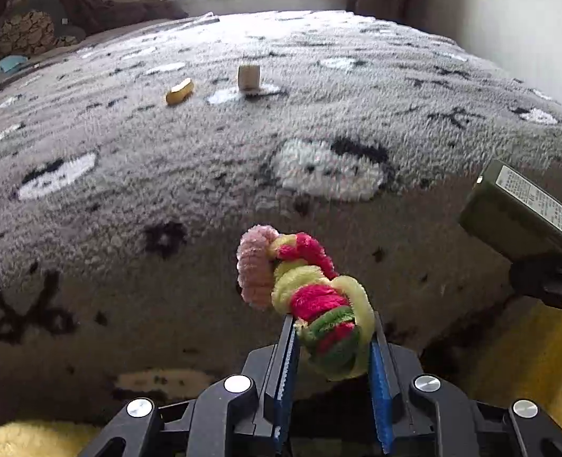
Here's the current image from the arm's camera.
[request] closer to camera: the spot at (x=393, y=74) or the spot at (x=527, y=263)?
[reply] The spot at (x=527, y=263)
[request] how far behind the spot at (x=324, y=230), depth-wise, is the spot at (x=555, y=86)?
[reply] 69.0 cm
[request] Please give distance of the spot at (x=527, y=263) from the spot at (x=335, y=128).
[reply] 19.6 cm
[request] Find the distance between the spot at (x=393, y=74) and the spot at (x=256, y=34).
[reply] 42.3 cm
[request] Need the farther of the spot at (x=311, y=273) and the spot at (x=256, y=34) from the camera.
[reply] The spot at (x=256, y=34)
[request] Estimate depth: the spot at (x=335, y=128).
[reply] 27.6 cm
